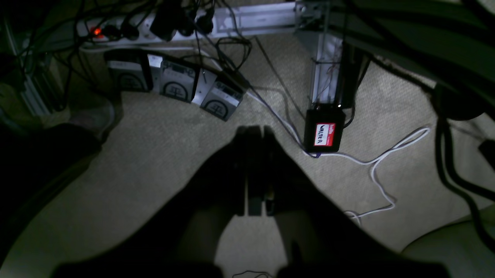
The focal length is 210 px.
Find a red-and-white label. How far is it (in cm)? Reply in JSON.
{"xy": [325, 128], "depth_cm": 59.6}
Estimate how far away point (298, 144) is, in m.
0.735
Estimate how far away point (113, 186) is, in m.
0.929
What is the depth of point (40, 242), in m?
1.239
